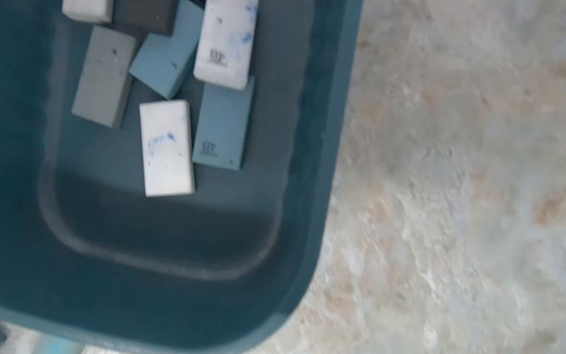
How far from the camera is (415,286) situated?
198 millimetres

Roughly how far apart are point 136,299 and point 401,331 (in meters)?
0.134

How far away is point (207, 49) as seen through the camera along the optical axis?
0.571 feet

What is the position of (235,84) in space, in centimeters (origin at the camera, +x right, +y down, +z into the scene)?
(-2.4, -4.0, 18.0)

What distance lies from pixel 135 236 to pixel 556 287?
0.216 metres

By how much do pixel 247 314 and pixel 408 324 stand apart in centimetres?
9.4

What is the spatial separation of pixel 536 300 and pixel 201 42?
0.201 meters

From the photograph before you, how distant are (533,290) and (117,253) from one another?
0.214 m

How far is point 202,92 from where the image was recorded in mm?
197

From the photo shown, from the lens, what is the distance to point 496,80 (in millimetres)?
198

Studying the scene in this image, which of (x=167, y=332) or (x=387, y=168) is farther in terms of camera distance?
(x=387, y=168)

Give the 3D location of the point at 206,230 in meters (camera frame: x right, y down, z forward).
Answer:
(-0.042, 0.027, 0.196)

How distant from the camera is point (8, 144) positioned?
17.4 cm

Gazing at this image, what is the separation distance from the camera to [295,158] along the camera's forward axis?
0.193 meters

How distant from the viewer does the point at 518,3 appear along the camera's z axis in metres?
0.198

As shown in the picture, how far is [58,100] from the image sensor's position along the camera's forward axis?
0.642ft

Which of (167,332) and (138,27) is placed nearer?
(167,332)

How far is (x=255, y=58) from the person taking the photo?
0.645 feet

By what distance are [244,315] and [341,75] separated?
9.3 centimetres

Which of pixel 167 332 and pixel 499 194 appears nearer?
pixel 167 332

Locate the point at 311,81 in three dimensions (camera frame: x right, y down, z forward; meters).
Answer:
(0.013, -0.043, 0.191)
